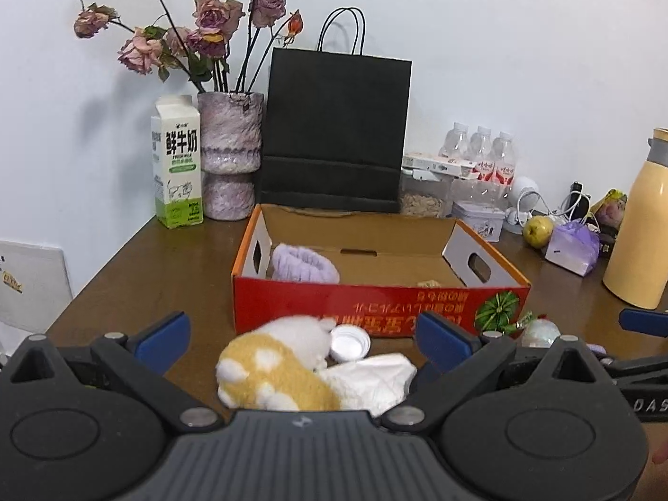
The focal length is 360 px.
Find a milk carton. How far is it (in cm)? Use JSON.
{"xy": [177, 119], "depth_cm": 54.6}
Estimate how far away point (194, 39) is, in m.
0.46
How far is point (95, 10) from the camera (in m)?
0.45
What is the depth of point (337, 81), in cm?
58.0
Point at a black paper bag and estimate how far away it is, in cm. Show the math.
Location: (338, 111)
Opposite edges: (263, 125), (403, 137)
Size in pixels = √((403 − 263)² + (137 − 125)²) = 141 px
Actual size ≈ 25.0 cm
Depth = focal length × actual size ÷ size in pixels = 360 × 25.0 ÷ 141 = 63.8 cm
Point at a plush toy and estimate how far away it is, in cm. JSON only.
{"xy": [266, 367], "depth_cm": 23.6}
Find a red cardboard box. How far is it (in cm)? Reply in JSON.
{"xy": [382, 256], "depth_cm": 55.5}
